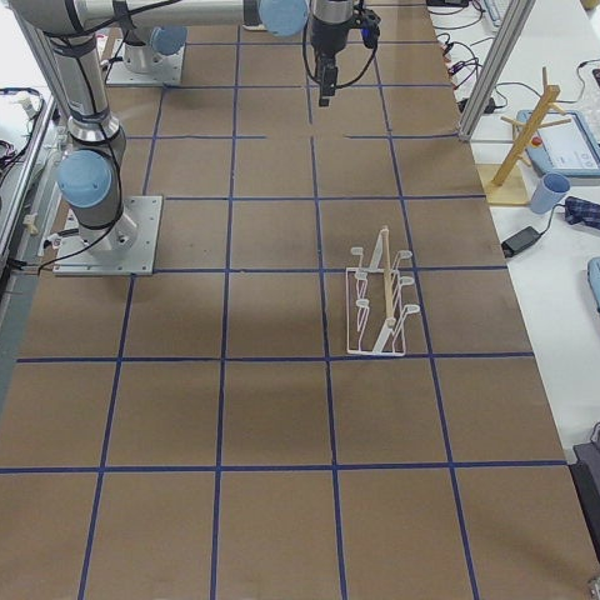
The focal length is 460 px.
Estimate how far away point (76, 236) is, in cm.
120.6
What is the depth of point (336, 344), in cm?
107.6
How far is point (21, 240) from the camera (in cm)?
220.6
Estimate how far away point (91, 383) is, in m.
1.035
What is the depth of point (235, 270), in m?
1.182
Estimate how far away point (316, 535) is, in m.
0.884
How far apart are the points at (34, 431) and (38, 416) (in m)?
0.032
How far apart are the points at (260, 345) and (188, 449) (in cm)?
27.7
